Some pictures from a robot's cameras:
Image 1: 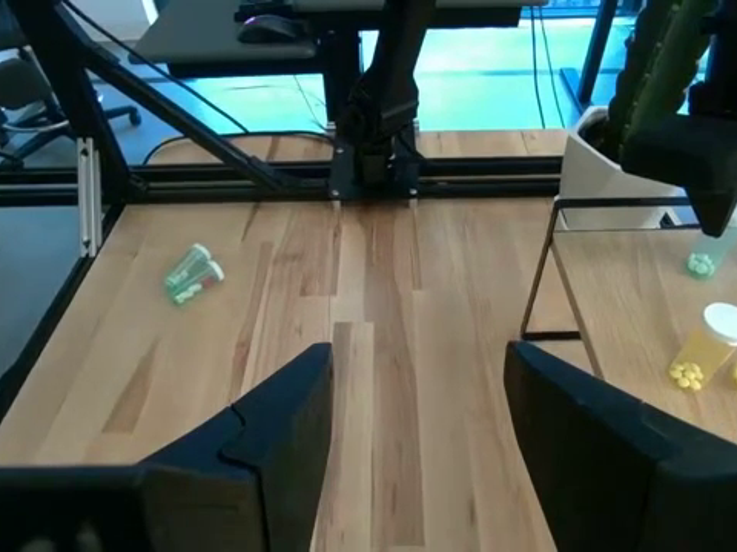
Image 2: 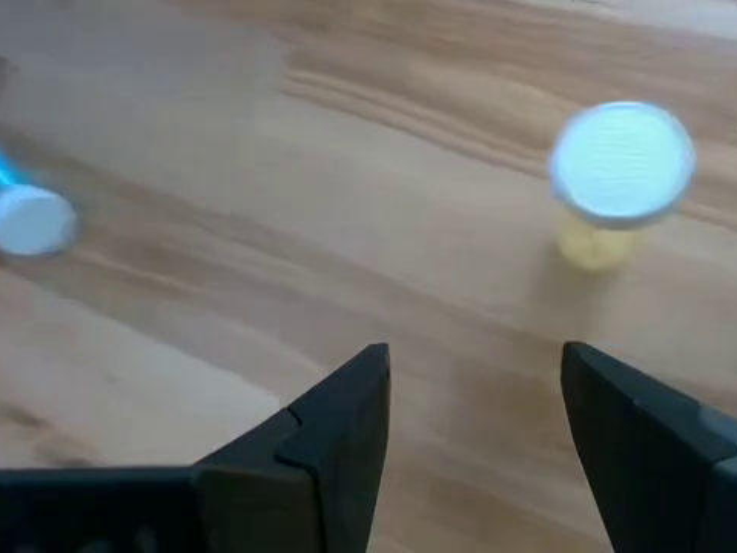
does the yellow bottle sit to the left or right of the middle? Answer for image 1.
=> right
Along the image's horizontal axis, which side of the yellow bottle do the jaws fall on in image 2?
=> left
